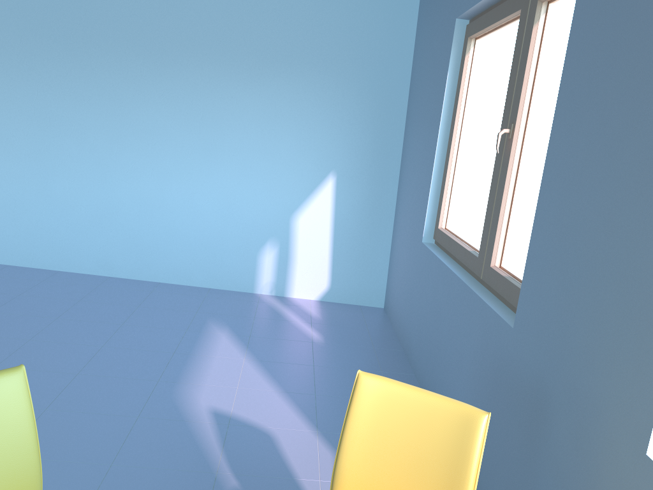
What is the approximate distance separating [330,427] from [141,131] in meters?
2.72

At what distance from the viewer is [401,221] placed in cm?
406

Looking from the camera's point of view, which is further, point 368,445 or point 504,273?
point 504,273

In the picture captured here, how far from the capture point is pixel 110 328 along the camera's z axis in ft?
11.0

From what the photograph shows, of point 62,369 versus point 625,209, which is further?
point 62,369

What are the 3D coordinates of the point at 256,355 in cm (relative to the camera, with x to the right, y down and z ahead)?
(-40, 63, 322)

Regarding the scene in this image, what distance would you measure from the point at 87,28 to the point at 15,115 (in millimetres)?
825

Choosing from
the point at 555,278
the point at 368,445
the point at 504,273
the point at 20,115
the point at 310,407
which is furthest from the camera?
the point at 20,115

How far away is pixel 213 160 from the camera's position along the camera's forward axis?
424 centimetres

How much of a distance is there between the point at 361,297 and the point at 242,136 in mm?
1520

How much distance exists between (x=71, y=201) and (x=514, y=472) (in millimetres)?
3675

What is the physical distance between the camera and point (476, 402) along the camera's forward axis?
2193mm

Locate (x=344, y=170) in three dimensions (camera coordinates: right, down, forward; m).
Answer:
(0.13, -0.57, 4.30)

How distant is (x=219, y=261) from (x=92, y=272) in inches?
38.7

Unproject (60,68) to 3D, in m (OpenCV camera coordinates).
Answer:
(-1.94, -1.29, 4.13)

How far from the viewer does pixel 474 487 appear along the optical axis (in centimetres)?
130

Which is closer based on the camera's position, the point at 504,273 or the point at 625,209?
the point at 625,209

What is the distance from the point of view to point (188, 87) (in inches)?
165

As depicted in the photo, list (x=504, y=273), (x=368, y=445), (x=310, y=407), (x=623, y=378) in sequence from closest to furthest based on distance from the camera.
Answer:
(x=623, y=378) < (x=368, y=445) < (x=504, y=273) < (x=310, y=407)

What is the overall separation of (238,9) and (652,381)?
151 inches

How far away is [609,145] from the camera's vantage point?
1447 mm

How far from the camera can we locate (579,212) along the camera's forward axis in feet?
5.13

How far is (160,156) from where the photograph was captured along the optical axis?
4.21 meters
